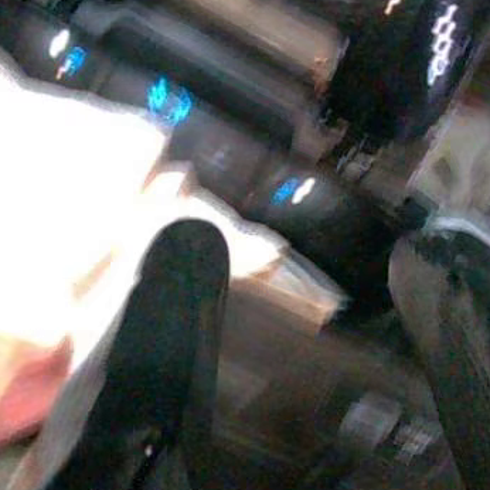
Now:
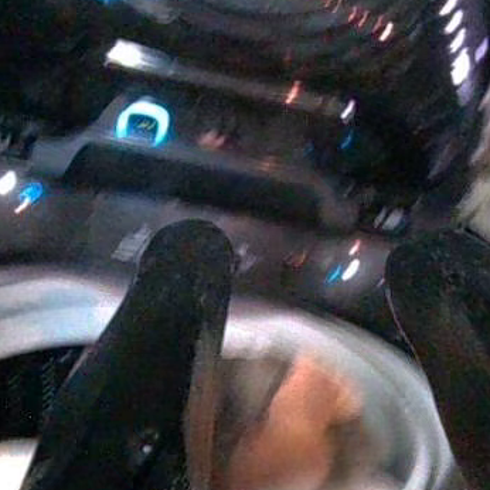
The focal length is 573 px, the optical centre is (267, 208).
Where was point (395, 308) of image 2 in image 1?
on the gripper
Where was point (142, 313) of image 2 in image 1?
on the gripper
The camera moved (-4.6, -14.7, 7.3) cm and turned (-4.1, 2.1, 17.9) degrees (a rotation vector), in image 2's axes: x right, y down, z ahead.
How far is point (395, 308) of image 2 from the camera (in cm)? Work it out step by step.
Match in image 1: it moves with the camera, so can't triangulate
Depth: about 10.1 cm
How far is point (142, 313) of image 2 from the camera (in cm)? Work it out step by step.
Match in image 1: it moves with the camera, so can't triangulate
Depth: about 6.9 cm
